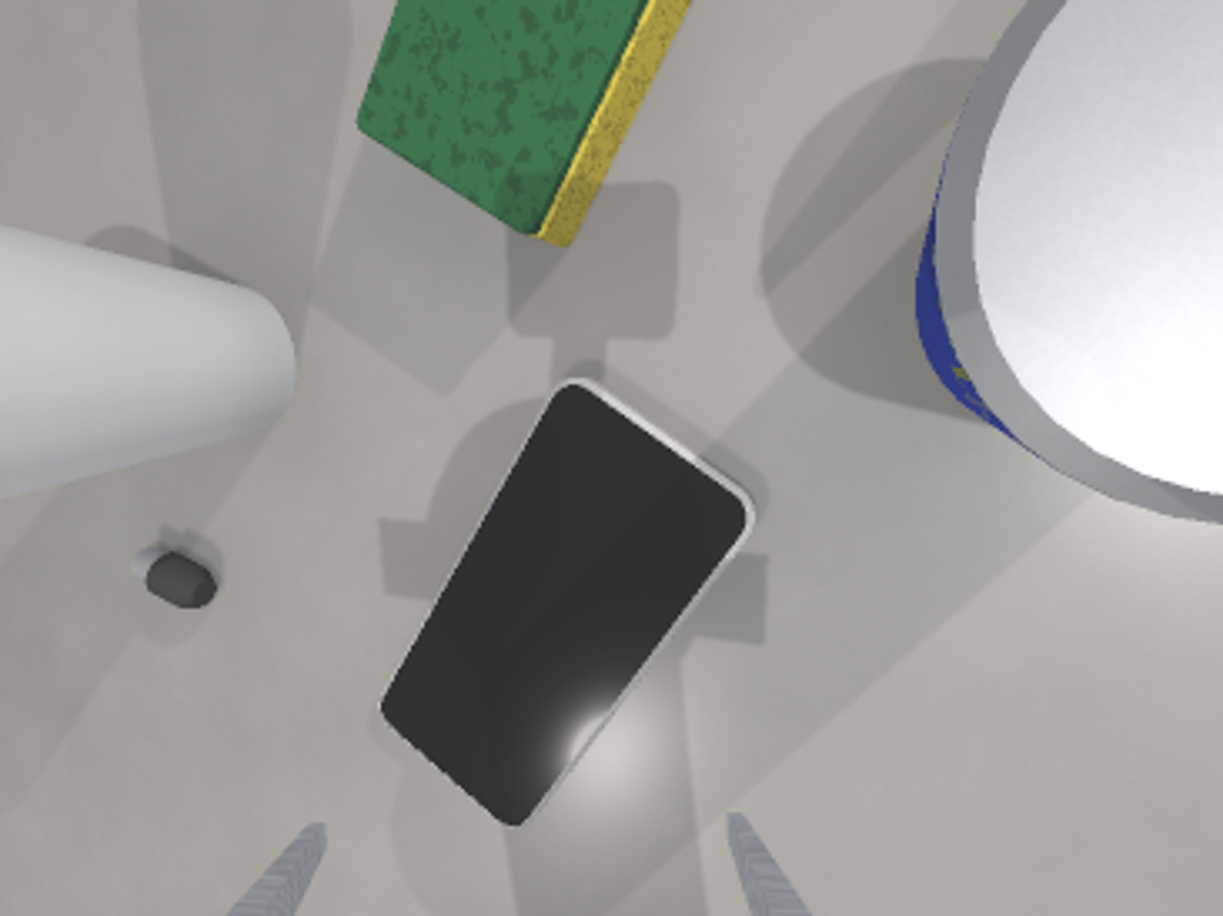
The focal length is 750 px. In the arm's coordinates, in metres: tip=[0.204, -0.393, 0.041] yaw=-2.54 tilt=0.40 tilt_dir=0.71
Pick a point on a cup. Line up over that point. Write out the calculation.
Cup: at (51, 352)
Spot straight below the gripper: (679, 633)
Offset right in the image ≈ -0.131 m
Offset up in the image ≈ 0.088 m
Image right, in the arm's axes = (cos(yaw), sin(yaw)) = (cos(-2.54), sin(-2.54)) = (-0.824, -0.566)
Image up, in the arm's axes = (-sin(yaw), cos(yaw)) = (0.566, -0.824)
Move = offset right × image right + offset up × image up = -0.131 × (-0.824, -0.566) + 0.088 × (0.566, -0.824) = (0.158, 0.002) m
New position = tip + move = (0.204, -0.393) + (0.158, 0.002) = (0.362, -0.391) m
Length of the move = √(0.158² + 0.002²) = 0.158 m
Lined up before moving (within 0.02 m)? 0.158 ≥ 0.02, so no
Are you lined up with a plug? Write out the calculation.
Plug: at (175, 580)
Spot straight below the gripper: (679, 633)
Offset right in the image ≈ -0.198 m
Offset up in the image ≈ 0.005 m
Image right, in the arm's axes = (cos(yaw), sin(yaw)) = (cos(-2.54), sin(-2.54)) = (-0.824, -0.566)
Image up, in the arm's axes = (-sin(yaw), cos(yaw)) = (0.566, -0.824)
Move = offset right × image right + offset up × image up = -0.198 × (-0.824, -0.566) + 0.005 × (0.566, -0.824) = (0.166, 0.108) m
New position = tip + move = (0.204, -0.393) + (0.166, 0.108) = (0.370, -0.285) m
Length of the move = √(0.166² + 0.108²) = 0.198 m
Lined up (within 0.02 m)? 0.198 ≥ 0.02, so no
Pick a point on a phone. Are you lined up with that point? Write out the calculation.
Phone: at (563, 596)
Spot straight below the gripper: (679, 633)
Offset right in the image ≈ -0.036 m
Offset up in the image ≈ 0.011 m
Image right, in the arm's axes = (cos(yaw), sin(yaw)) = (cos(-2.54), sin(-2.54)) = (-0.824, -0.566)
Image up, in the arm's axes = (-sin(yaw), cos(yaw)) = (0.566, -0.824)
Move = offset right × image right + offset up × image up = -0.036 × (-0.824, -0.566) + 0.011 × (0.566, -0.824) = (0.036, 0.011) m
New position = tip + move = (0.204, -0.393) + (0.036, 0.011) = (0.240, -0.382) m
Length of the move = √(0.036² + 0.011²) = 0.038 m
Lined up (within 0.02 m)? 0.038 ≥ 0.02, so no
